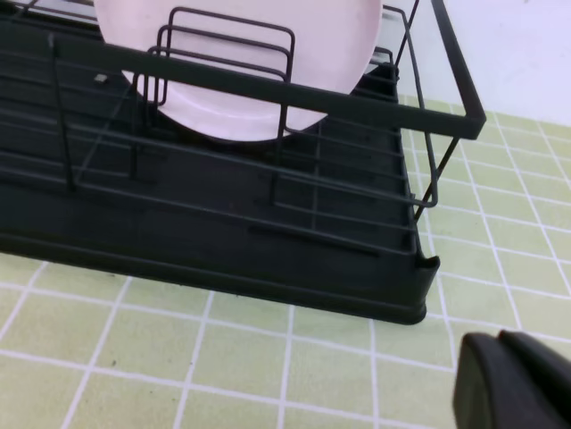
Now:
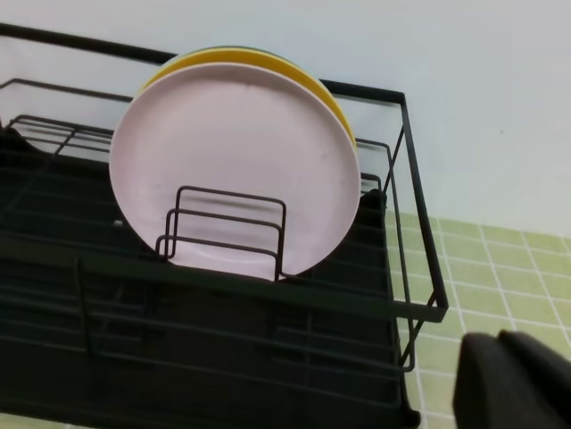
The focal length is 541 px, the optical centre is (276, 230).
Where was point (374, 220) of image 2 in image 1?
[385, 89]
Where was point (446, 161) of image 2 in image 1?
[465, 33]
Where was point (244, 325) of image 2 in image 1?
[243, 175]
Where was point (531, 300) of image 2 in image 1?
[548, 181]
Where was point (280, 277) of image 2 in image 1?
[285, 133]
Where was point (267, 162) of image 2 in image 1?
out of view
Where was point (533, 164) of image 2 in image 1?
[558, 40]
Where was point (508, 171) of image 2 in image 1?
[531, 47]
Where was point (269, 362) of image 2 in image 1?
[272, 210]
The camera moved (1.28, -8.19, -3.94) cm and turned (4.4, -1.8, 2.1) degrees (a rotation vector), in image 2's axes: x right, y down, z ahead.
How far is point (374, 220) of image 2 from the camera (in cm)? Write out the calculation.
In image 1: (385, 89)
Lens distortion: small
With the camera's turn undone = (385, 89) rotated by (-4.4, 1.8, -2.1) degrees = (396, 128)
Parallax in y = 128 - 220 = -92 px
Pixels from centre = 128 - 230 = -102 px
Depth = (focal length × move down - pixels from centre × move ahead) / parallax = (541 × (-8.19) - (-102) × (-3.94)) / (-92) = (-4430.79 - 401.88) / (-92) = -4832.67 / (-92) = 52.5 cm
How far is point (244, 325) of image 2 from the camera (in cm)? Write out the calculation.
In image 1: (243, 175)
Lens distortion: small
With the camera's turn undone = (243, 175) rotated by (-4.4, 1.8, -2.1) degrees = (259, 218)
Parallax in y = 218 - 325 = -107 px
Pixels from centre = 218 - 230 = -12 px
Depth = (focal length × move down - pixels from centre × move ahead) / parallax = (541 × (-8.19) - (-12) × (-3.94)) / (-107) = (-4430.79 - 47.28) / (-107) = -4478.07 / (-107) = 41.9 cm
